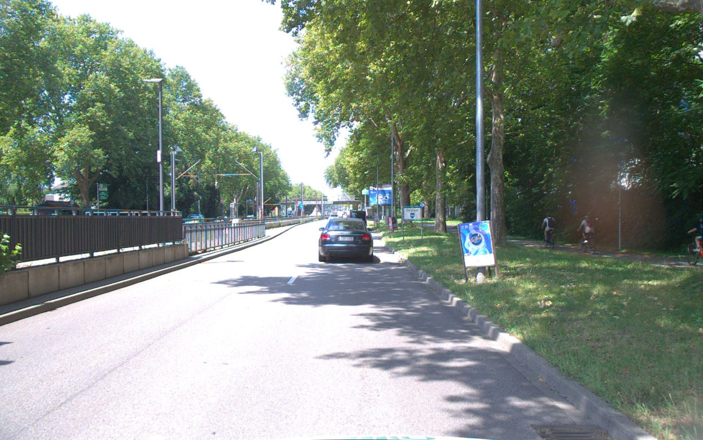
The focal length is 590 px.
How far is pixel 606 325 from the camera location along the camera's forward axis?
6.75 meters

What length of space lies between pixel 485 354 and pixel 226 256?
1505cm

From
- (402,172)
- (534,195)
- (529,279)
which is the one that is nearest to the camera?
(529,279)

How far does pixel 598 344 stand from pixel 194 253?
15.9m

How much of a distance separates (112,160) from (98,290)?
5731cm

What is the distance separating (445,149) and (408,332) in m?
24.5

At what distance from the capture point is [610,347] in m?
5.90

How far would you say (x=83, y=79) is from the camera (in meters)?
61.0

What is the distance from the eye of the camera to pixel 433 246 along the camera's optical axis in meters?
23.4

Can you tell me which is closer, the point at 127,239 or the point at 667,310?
the point at 667,310

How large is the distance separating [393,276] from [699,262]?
7.29 meters

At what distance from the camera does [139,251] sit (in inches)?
566

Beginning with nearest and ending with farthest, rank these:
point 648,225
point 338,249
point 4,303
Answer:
point 4,303 < point 338,249 < point 648,225

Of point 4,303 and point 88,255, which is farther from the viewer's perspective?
point 88,255

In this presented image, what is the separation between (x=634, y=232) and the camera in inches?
1366

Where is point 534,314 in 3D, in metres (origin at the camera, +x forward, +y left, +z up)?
(7.85, -2.36, -1.23)

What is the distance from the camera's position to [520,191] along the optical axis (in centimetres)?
4673

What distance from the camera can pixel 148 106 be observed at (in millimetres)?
64495

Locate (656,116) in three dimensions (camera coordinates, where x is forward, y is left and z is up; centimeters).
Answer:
(3064, -1552, 494)

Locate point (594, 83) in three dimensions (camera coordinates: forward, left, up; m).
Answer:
(30.85, -12.37, 6.62)

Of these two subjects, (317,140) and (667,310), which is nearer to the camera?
(667,310)

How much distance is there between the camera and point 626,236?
3412 centimetres

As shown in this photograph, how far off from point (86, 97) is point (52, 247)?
5506cm
